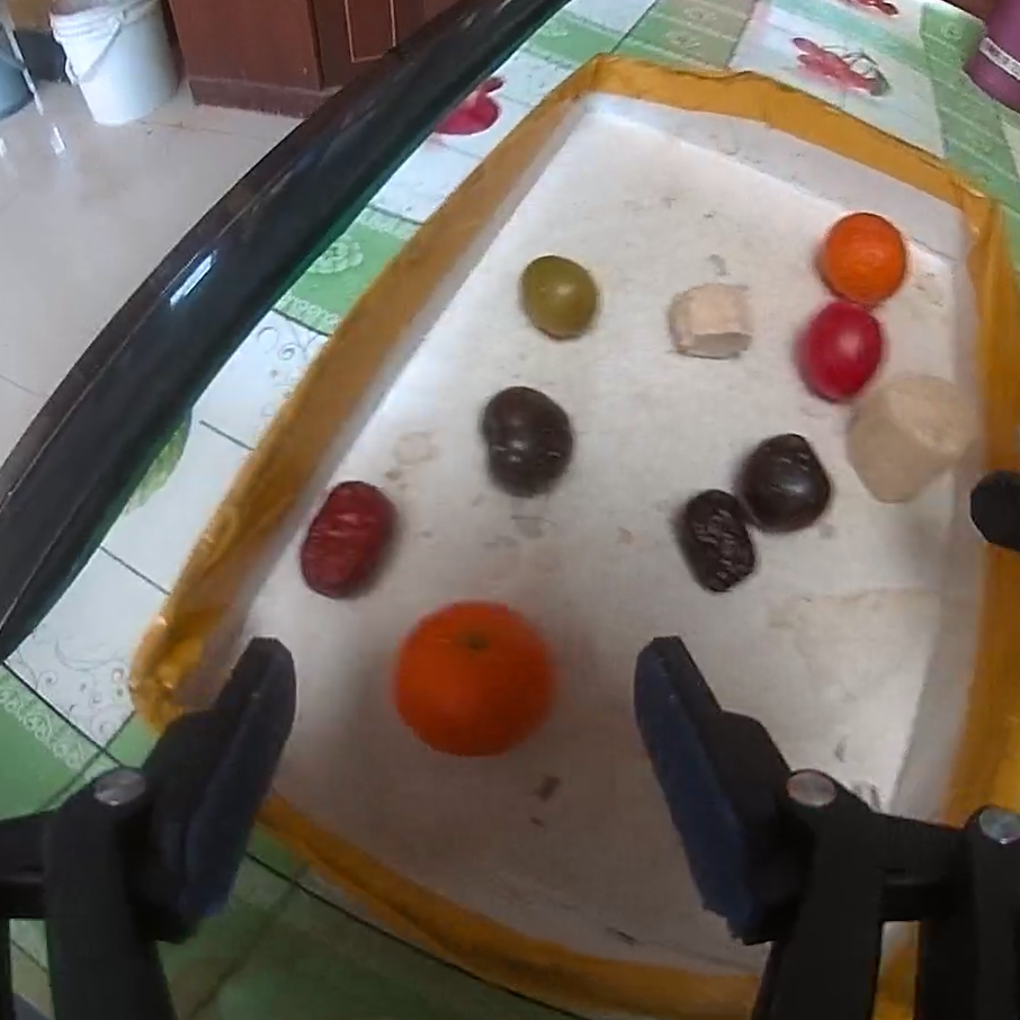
gripper opening for the red date at (346, 538) (cm): 2.0
nearer the camera, the green grape at (560, 296) or the red date at (346, 538): red date
the small beige chunk at (712, 319) z-depth (cm): 19.5
the green grape at (560, 296) breadth (cm): 2.4
the red date at (346, 538) measured length (cm): 2.9
